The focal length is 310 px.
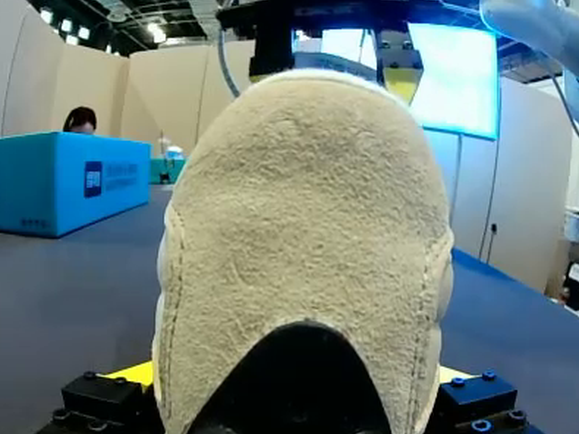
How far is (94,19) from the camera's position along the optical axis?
3.47 m

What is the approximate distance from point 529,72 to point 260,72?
154.42 inches

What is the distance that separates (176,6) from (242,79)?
3.08 metres

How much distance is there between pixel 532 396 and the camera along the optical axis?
11.9 centimetres

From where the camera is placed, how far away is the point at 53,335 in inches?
5.53

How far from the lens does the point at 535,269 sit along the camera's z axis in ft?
6.64

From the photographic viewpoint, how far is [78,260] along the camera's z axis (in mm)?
270

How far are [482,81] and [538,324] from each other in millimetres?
1592

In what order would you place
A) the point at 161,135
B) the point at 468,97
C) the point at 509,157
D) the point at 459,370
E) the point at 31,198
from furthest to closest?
the point at 161,135
the point at 509,157
the point at 468,97
the point at 31,198
the point at 459,370

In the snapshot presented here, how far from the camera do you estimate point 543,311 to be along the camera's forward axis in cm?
24.5

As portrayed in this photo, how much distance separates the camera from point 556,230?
1950 mm

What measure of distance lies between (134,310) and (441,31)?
1885 mm

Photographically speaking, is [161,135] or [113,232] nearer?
[113,232]

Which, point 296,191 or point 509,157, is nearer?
point 296,191

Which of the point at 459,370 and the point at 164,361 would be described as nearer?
the point at 164,361

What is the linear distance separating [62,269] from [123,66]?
297.1 centimetres

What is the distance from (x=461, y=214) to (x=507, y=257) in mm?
587

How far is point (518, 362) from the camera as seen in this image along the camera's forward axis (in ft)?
0.52

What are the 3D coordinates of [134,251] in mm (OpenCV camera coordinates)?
(-177, 37, 321)

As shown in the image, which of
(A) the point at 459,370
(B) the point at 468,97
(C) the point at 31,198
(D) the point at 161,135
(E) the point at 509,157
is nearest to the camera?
(A) the point at 459,370

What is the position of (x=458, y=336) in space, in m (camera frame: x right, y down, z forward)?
(0.130, 0.089, 0.200)

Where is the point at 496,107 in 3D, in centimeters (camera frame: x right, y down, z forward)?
(108.0, -60.1, 130.0)

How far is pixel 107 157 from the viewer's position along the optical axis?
45.5cm
